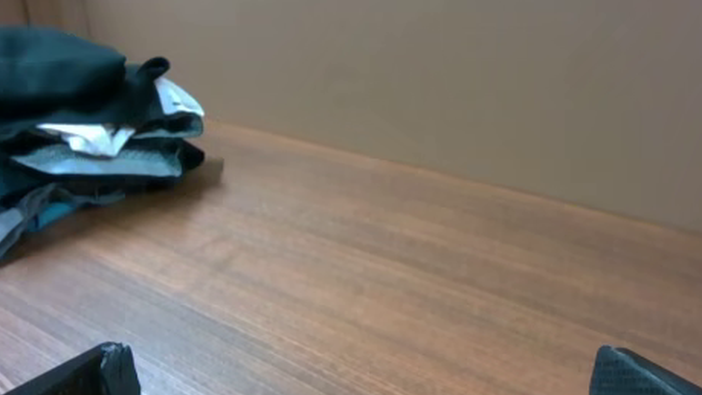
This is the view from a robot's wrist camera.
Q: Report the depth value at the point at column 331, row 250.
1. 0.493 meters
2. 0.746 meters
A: 1
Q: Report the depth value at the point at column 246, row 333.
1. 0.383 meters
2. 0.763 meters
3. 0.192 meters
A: 1
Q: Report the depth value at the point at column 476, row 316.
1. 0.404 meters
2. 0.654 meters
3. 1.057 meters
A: 1
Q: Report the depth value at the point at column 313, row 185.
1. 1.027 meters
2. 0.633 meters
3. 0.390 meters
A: 2
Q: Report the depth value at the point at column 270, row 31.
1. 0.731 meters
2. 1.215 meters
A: 1
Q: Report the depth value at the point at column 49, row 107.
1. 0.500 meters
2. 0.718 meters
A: 1
